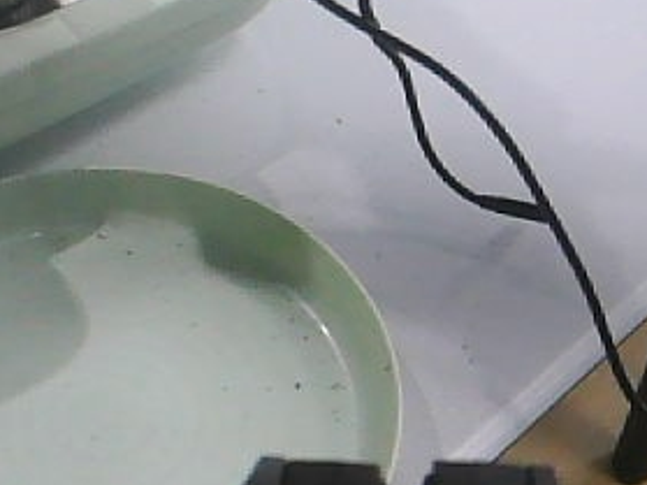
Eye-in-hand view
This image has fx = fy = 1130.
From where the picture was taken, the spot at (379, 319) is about 38 cm away.
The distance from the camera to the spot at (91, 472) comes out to 35 cm.
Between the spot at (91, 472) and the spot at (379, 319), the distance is 10 cm.
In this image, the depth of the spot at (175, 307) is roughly 40 cm.
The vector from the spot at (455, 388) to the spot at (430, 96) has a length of 15 cm.
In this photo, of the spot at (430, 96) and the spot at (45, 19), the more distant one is the spot at (430, 96).
